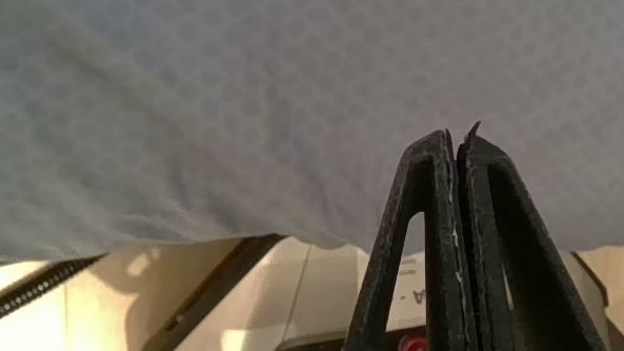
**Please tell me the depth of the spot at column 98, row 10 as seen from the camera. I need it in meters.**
Approximately 0.20 m.

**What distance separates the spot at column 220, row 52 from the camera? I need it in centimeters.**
It's 21 cm away.

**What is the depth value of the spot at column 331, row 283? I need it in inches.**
The depth is 23 in.

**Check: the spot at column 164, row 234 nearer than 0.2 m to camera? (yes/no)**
No

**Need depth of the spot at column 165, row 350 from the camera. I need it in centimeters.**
About 57 cm.

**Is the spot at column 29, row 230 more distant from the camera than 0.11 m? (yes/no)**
Yes

